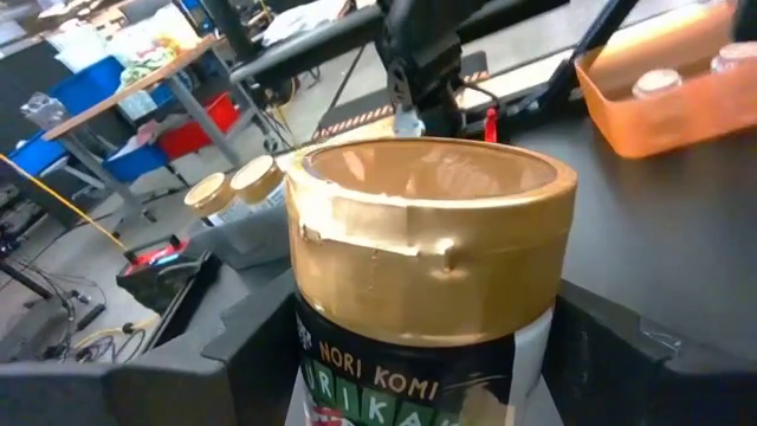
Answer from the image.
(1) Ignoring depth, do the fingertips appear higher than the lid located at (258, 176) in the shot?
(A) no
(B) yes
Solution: (A)
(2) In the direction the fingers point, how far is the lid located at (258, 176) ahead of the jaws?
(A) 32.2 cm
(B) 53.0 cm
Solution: (A)
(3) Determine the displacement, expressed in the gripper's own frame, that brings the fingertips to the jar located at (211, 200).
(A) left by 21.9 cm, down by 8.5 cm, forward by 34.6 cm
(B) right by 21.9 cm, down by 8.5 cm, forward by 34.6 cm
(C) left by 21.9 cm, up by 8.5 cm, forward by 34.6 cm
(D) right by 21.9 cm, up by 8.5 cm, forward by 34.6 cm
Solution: (A)
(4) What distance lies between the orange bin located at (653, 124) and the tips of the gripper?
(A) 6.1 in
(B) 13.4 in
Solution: (B)
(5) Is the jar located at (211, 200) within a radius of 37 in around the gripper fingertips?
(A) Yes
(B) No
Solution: (A)
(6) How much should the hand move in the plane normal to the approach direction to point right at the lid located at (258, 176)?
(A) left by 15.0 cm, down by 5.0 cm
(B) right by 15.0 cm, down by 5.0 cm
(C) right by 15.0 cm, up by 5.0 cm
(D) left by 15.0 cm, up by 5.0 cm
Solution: (A)
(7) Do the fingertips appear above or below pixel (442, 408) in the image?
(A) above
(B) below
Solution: (A)
